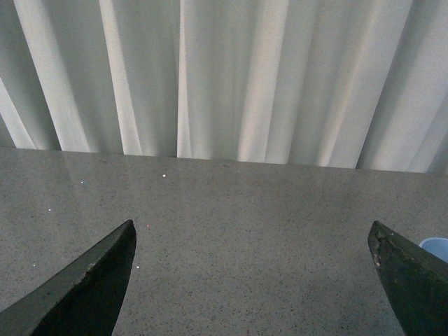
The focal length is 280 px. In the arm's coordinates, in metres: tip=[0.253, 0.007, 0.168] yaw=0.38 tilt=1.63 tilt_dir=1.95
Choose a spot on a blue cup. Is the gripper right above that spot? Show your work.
Blue cup: at (435, 246)
Spot straight below the gripper: below the picture
Offset right in the picture ~ 0.259 m
Offset up in the picture ~ 0.181 m
Picture right, in the arm's axes = (cos(yaw), sin(yaw)) = (cos(0.38), sin(0.38)) = (0.929, 0.371)
Picture up, in the arm's axes = (-sin(yaw), cos(yaw)) = (-0.371, 0.929)
Move = offset right * picture right + offset up * picture up = 0.259 * (0.929, 0.371) + 0.181 * (-0.371, 0.929) = (0.173, 0.264) m
New position = tip + move = (0.253, 0.007) + (0.173, 0.264) = (0.426, 0.271) m
Distance to move = sqrt(0.173**2 + 0.264**2) = 0.316 m
Lined up (within 0.02 m)? 0.316 >= 0.02, so no
